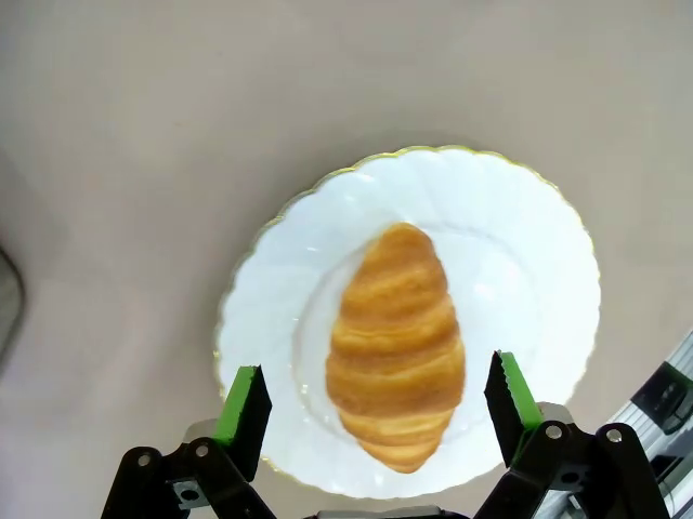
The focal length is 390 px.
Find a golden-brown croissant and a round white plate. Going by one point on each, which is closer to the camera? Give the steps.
Golden-brown croissant: pixel (397, 344), depth ≈ 16.8 cm
Round white plate: pixel (520, 261), depth ≈ 19.6 cm
Depths: 16.8 < 19.6
Closer to the camera: golden-brown croissant
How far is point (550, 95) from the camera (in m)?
0.180
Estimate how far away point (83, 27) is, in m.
0.141
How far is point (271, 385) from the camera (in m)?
0.200
